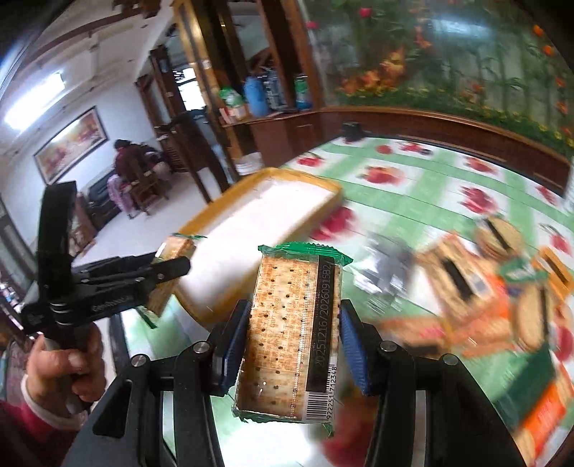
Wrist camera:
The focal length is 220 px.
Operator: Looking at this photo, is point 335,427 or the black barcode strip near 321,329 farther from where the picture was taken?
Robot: point 335,427
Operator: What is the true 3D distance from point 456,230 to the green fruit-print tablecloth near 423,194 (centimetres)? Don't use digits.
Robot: ten centimetres
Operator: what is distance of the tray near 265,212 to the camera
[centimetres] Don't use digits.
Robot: thirty-nine centimetres
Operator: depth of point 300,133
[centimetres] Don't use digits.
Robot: one hundred forty-one centimetres
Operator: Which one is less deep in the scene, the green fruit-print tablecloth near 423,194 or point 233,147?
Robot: the green fruit-print tablecloth near 423,194
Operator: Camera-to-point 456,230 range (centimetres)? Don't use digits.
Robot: twenty-five centimetres
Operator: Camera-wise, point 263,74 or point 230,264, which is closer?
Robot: point 230,264
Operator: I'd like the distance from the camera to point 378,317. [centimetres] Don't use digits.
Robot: twenty centimetres
